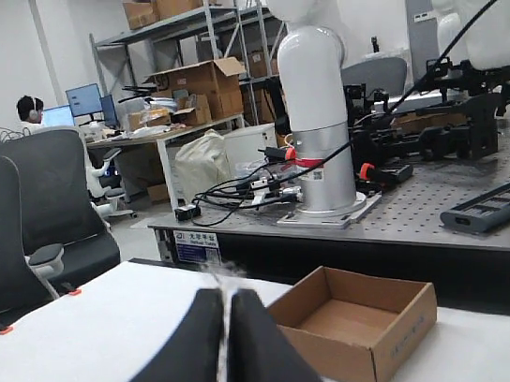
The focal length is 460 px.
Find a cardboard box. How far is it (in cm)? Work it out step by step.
Pixel: (194, 108)
Endpoints: (174, 115), (209, 107)
Span in pixels = √((209 − 174)² + (115 − 107)²) = 36 px
True span ≈ 29.8 cm
Depth = focal length × true span / span in pixels = 460 × 29.8 / 36 = 380.8 cm
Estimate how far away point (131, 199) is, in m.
4.441
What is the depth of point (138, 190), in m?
4.393
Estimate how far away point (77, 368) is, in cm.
61.5
